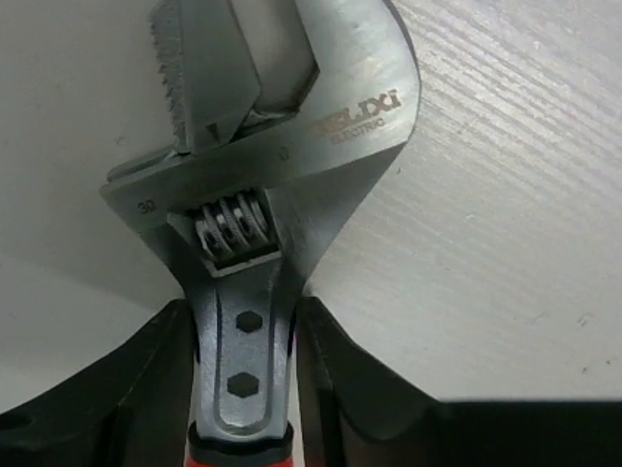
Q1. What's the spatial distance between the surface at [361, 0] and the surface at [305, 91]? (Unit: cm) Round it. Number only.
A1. 2

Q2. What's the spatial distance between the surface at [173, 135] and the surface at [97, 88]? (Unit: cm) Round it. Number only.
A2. 2

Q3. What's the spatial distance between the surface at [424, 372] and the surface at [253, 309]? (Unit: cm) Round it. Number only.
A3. 6

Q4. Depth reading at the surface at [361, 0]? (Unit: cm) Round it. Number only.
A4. 11

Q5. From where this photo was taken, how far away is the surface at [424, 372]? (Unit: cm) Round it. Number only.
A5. 16

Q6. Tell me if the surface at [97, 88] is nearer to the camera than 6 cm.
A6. No.

